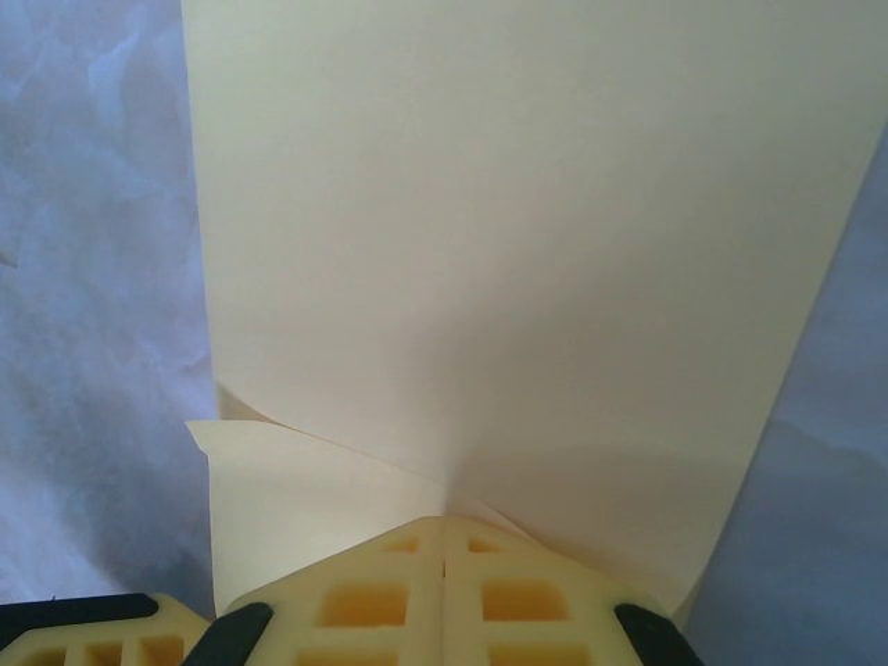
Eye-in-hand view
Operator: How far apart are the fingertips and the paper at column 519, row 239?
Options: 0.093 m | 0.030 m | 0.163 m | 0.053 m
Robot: 0.053 m
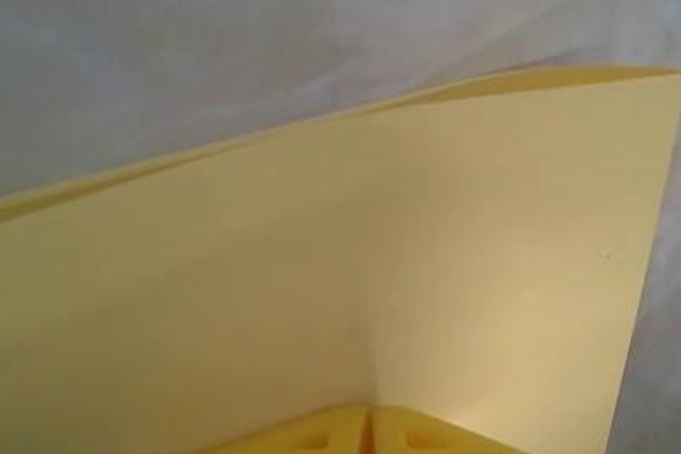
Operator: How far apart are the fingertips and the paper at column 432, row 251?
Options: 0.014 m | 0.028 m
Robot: 0.028 m
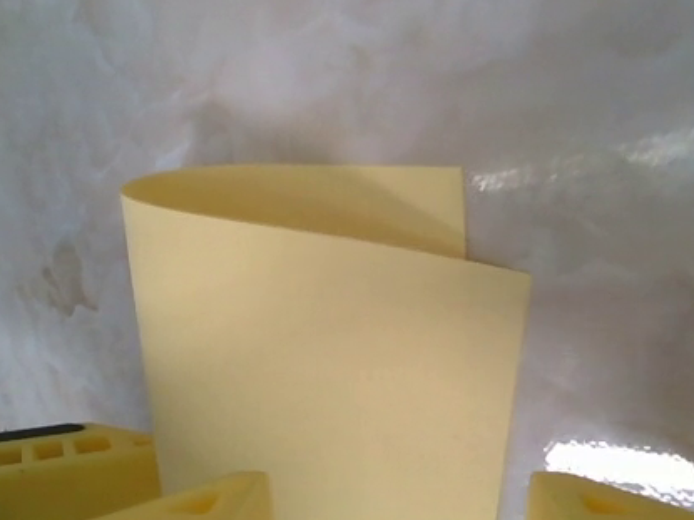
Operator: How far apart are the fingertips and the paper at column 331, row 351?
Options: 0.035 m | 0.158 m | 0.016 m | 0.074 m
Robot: 0.035 m
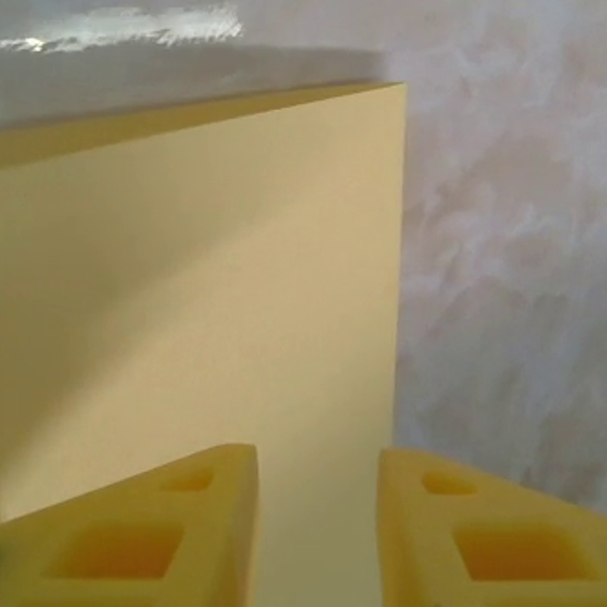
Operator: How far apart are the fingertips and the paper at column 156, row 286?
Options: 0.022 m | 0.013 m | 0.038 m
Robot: 0.038 m
